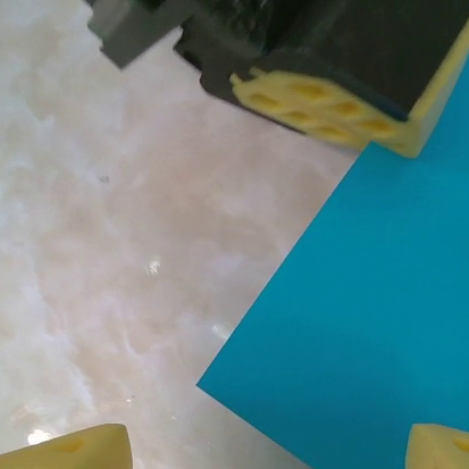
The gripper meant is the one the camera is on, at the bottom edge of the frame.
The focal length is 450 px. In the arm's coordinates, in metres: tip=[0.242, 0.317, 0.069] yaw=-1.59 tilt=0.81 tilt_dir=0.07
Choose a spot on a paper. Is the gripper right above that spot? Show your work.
Paper: at (437, 307)
Going straight down, the gripper lands at: (285, 444)
Offset right in the picture ≈ 0.054 m
Offset up in the picture ≈ 0.045 m
Picture right, in the arm's axes = (cos(yaw), sin(yaw)) = (cos(-1.59), sin(-1.59)) = (-0.019, -1.000)
Picture up, in the arm's axes = (-sin(yaw), cos(yaw)) = (1.000, -0.019)
Move = offset right · picture right + offset up · picture up = 0.054 · (-0.019, -1.000) + 0.045 · (1.000, -0.019) = (0.044, -0.055) m
Goal = tip + move = (0.242, 0.317) + (0.044, -0.055) = (0.286, 0.262) m
Distance to move = √(0.044² + (-0.055)²) = 0.070 m
Lined up (within 0.02 m)? 0.070 ≥ 0.02, so no
